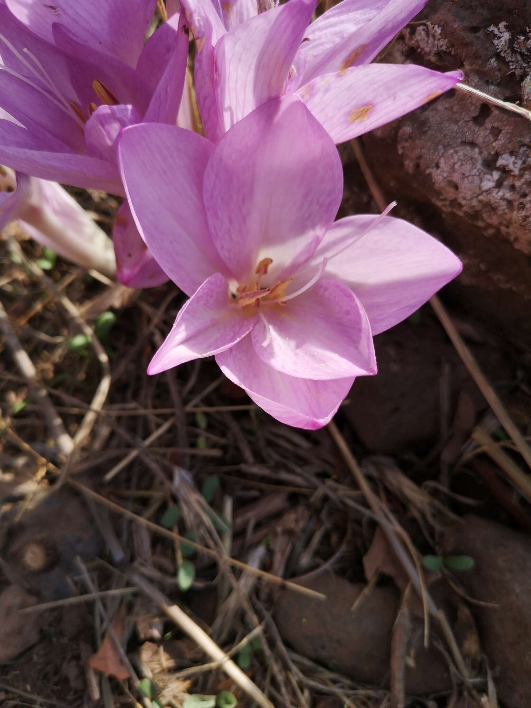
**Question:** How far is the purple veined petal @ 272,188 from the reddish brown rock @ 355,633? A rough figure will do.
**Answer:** Straight line: 13 cm.

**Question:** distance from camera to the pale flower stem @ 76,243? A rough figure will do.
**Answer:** 21 cm, roughly.

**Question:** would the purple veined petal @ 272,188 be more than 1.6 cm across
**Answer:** yes

